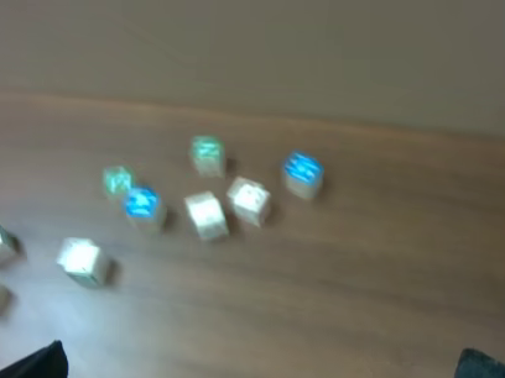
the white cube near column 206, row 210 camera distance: 0.412 m
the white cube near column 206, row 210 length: 0.052 m
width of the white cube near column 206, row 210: 0.032 m
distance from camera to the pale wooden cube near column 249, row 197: 0.419 m
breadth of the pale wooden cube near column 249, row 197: 0.048 m
